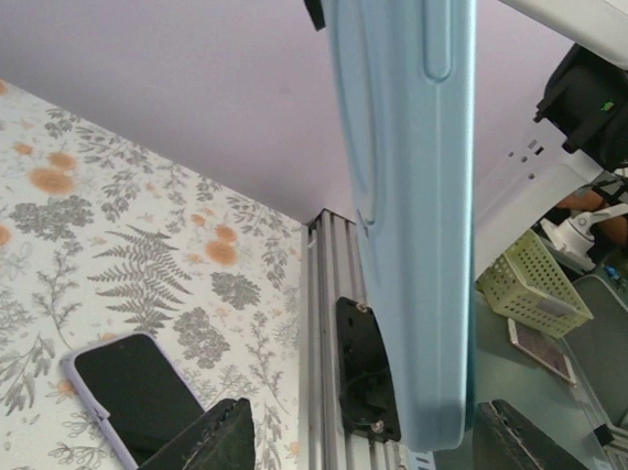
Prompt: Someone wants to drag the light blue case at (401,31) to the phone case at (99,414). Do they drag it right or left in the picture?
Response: left

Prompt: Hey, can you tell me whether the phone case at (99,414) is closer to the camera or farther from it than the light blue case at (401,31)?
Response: farther

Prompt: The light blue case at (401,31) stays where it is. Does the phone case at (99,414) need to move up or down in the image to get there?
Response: up

